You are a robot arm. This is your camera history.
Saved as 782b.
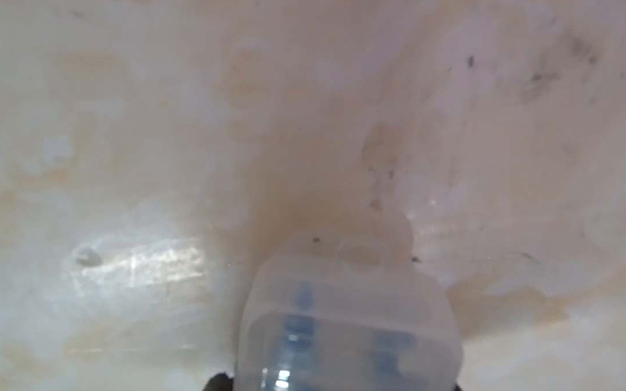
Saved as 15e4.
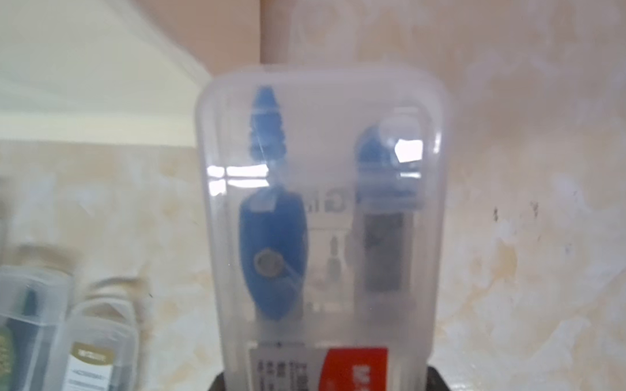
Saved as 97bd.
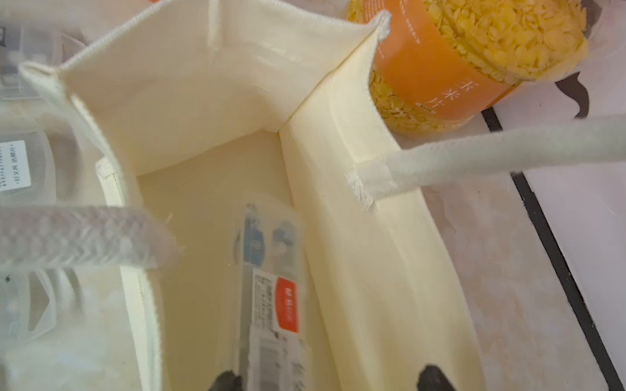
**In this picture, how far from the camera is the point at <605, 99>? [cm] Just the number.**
32.0

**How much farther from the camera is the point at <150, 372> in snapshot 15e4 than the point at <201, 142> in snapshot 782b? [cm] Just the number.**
15.8

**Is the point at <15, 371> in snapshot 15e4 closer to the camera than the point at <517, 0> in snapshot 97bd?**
No

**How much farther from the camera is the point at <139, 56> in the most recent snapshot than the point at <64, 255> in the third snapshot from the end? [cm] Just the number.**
3.1

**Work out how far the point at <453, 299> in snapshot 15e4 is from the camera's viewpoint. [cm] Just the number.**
22.2

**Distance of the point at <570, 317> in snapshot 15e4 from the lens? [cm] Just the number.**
21.7

